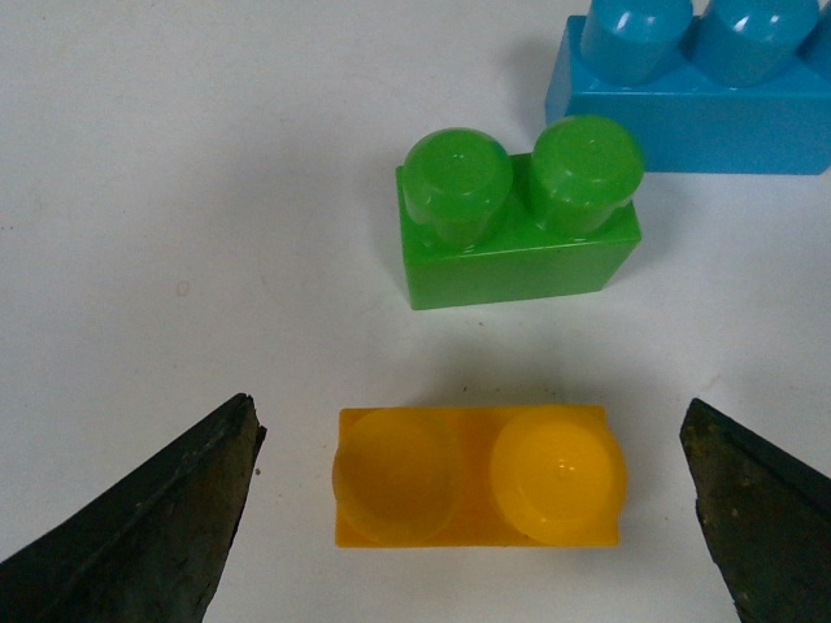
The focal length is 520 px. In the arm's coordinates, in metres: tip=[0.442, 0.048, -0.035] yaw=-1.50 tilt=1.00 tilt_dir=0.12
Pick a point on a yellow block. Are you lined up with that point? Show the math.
Yellow block: pixel (474, 479)
Where the gripper would land if it went straight down: (464, 433)
Offset right in the picture ≈ 0.001 m
Offset up in the picture ≈ -0.010 m
Picture right, in the arm's axes = (cos(yaw), sin(yaw)) = (cos(-1.50), sin(-1.50)) = (0.071, -0.997)
Picture up, in the arm's axes = (-sin(yaw), cos(yaw)) = (0.997, 0.071)
Move = offset right × picture right + offset up × picture up = 0.001 × (0.071, -0.997) + (-0.010) × (0.997, 0.071) = (-0.010, -0.002) m
Goal = tip + move = (0.442, 0.048) + (-0.010, -0.002) = (0.432, 0.046) m
Length of the move = √((-0.010)² + (-0.002)²) = 0.010 m
Lined up (within 0.02 m)? 0.010 < 0.02, so yes
